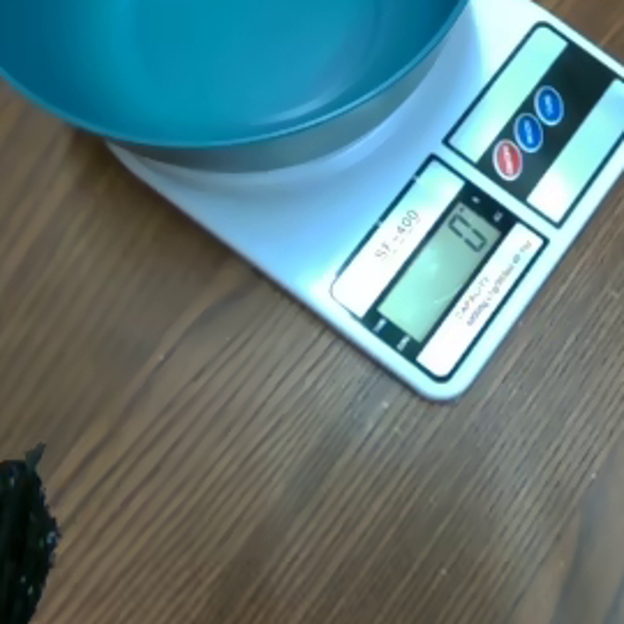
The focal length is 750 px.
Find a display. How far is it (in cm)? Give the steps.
Pixel: (465, 239)
Endpoints: (398, 327), (479, 218)
Size in the image = sqrt((479 - 398)**2 + (327 - 218)**2) = 136 px
True size ~ 5.1 cm
Distance from the camera = focal length * true size / size in the image = 750 * 5.1 / 136 = 28.1 cm
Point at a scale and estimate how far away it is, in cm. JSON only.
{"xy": [412, 229], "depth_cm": 28.1}
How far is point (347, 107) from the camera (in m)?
0.21
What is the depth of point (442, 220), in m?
0.28
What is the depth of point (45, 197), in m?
0.31
